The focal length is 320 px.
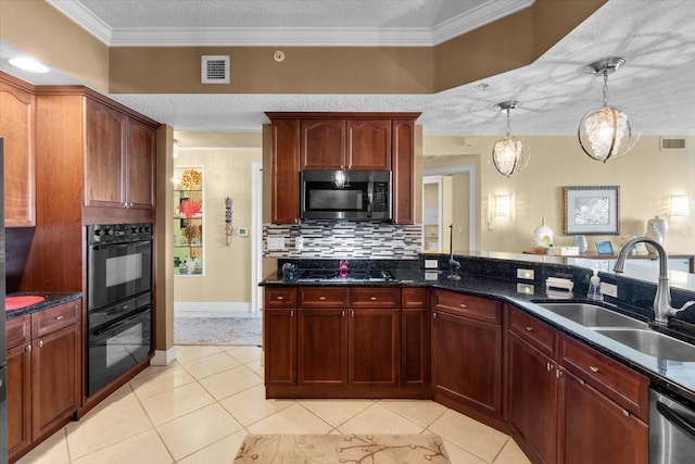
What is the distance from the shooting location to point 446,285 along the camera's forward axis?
8.27 ft

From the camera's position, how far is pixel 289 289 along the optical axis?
2.60 metres

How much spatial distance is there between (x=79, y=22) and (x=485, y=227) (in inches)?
208

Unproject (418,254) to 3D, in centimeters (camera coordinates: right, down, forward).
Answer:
(73, 24, 326)

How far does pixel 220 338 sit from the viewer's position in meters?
4.00

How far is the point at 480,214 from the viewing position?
204 inches

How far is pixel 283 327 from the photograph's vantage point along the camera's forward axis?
8.54ft

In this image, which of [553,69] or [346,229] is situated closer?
[553,69]

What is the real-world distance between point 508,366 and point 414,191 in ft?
5.30

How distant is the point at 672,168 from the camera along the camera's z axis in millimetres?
4988

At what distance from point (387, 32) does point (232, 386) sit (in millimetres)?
3268

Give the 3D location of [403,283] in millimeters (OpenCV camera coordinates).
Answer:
(459, 419, 2590)

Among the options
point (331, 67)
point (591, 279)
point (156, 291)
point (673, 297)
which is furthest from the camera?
point (156, 291)

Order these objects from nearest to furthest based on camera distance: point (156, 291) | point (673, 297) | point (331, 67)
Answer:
1. point (673, 297)
2. point (331, 67)
3. point (156, 291)

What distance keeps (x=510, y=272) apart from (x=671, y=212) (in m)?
4.35

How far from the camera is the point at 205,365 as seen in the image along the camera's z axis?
128 inches

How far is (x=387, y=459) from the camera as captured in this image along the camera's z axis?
6.38 feet

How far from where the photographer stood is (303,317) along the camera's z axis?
2596 mm

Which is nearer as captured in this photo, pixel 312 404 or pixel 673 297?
pixel 673 297

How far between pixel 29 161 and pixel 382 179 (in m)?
2.70

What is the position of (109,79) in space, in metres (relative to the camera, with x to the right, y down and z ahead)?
(-1.88, -1.20, 2.49)

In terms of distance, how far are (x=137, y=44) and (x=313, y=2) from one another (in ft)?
4.77

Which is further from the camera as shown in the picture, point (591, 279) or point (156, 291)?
point (156, 291)
